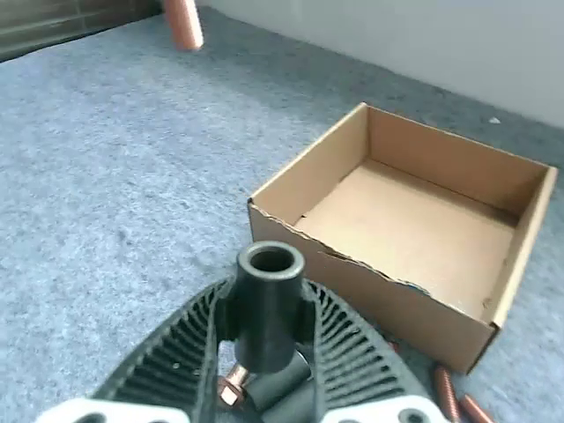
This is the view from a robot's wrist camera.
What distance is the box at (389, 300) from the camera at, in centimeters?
The camera is 22.1 centimeters from the box at (389, 300).

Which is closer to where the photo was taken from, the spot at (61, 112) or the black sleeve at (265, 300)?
I'd say the black sleeve at (265, 300).

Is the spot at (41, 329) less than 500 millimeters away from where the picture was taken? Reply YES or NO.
YES

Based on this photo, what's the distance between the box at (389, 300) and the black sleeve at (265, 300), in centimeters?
Approximately 13.3 centimeters.

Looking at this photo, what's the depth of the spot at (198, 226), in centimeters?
I'd say 30.5 centimeters.

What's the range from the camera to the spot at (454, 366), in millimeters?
Around 217 millimeters.

